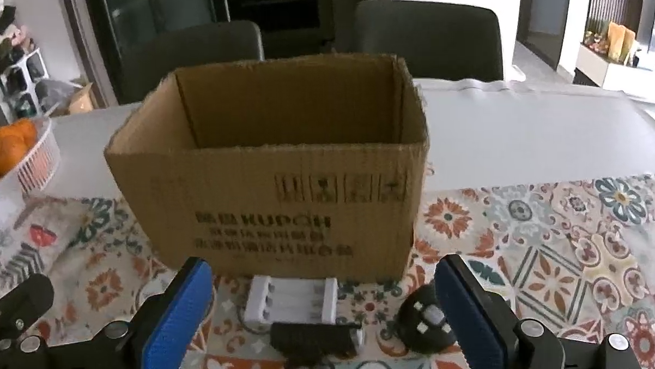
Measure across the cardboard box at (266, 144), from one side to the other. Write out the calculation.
Real size ≈ 19.7 cm
Edges: (260, 273), (270, 61)
Size in pixels = √((270 − 260)² + (273 − 61)²) = 212 px
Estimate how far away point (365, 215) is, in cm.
22.5
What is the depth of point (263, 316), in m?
0.261
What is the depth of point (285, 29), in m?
1.798
